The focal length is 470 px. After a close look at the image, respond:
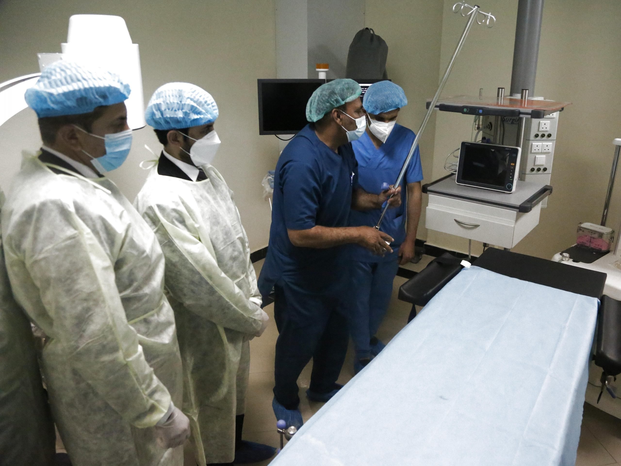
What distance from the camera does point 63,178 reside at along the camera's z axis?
991 millimetres

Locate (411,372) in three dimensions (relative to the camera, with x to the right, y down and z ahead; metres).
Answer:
(0.25, 0.35, 1.16)

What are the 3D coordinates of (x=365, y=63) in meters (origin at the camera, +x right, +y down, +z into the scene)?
(0.36, -1.10, 3.05)

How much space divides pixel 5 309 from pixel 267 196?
2.08 m

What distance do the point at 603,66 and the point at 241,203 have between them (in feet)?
7.73

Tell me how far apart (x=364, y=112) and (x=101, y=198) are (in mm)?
1196

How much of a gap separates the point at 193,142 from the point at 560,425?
46.2 inches

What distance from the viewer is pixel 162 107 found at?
1.32m

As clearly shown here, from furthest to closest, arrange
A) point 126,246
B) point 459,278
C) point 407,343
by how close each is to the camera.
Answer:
1. point 459,278
2. point 407,343
3. point 126,246

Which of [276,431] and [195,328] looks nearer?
[195,328]

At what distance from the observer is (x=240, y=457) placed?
5.88 ft

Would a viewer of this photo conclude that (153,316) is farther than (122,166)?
No

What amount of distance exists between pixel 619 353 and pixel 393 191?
1.02m

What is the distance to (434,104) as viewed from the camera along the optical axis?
71.4 inches

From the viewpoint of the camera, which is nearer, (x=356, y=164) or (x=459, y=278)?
(x=459, y=278)

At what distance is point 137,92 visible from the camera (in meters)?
1.55

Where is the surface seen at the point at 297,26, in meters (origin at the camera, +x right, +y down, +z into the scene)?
(-0.09, -1.34, 3.06)

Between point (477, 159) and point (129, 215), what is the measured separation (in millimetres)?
1620

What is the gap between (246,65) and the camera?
10.3ft

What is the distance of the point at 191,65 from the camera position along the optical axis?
9.15 ft

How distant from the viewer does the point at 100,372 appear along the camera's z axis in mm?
1021

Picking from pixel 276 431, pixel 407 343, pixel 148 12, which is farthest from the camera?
pixel 148 12

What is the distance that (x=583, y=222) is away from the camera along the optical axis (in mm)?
2713
